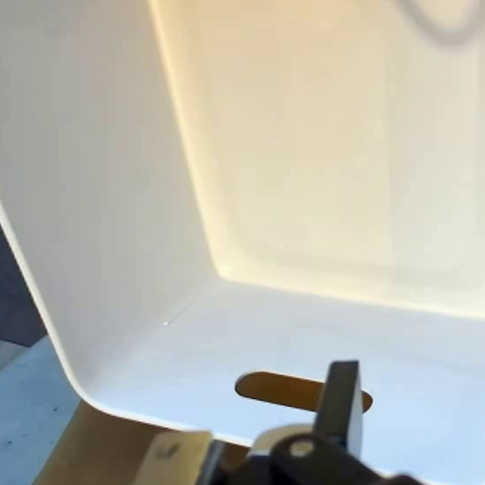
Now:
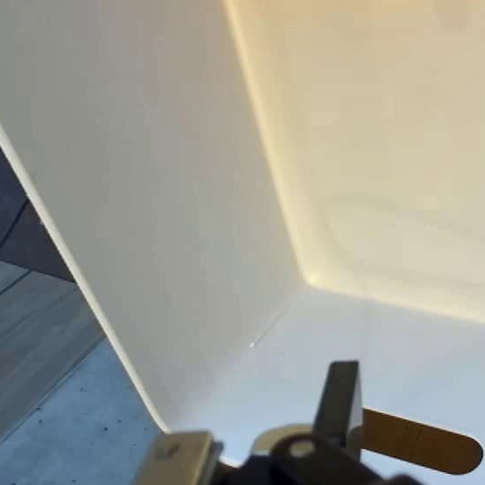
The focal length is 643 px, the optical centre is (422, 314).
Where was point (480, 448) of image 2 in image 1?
[370, 399]
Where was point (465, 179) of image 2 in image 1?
[356, 168]
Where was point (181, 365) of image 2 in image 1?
[96, 332]
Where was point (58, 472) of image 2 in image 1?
out of view
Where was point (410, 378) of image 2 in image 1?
[311, 348]
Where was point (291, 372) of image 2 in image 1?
[201, 345]
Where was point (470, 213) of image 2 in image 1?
[361, 199]
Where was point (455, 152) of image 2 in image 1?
[347, 144]
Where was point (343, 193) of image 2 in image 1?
[252, 184]
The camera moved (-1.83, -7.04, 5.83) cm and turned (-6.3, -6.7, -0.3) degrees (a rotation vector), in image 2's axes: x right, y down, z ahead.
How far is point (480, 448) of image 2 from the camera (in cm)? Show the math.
In image 1: (370, 399)
Lens distortion: small
Corrected for the turn = (370, 399) rotated by (6.3, 6.7, 0.3) degrees = (445, 328)
Shift in y = 328 - 448 = -120 px
Pixels from centre = 328 - 314 = 14 px
Depth = (focal length × move down - pixels from centre × move ahead) / shift = (643 × (-7.04) - 14 × 5.83) / (-120) = (-4526.72 - 81.62) / (-120) = -4608.34 / (-120) = 38.4 cm
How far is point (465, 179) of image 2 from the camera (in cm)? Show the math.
In image 1: (356, 168)
Lens distortion: small
Corrected for the turn = (356, 168) rotated by (6.3, 6.7, 0.3) degrees = (432, 92)
Shift in y = 92 - 179 = -87 px
Pixels from centre = 92 - 314 = -222 px
Depth = (focal length × move down - pixels from centre × move ahead) / shift = (643 × (-7.04) - (-222) × 5.83) / (-87) = (-4526.72 - (-1294.26)) / (-87) = -3232.46 / (-87) = 37.2 cm
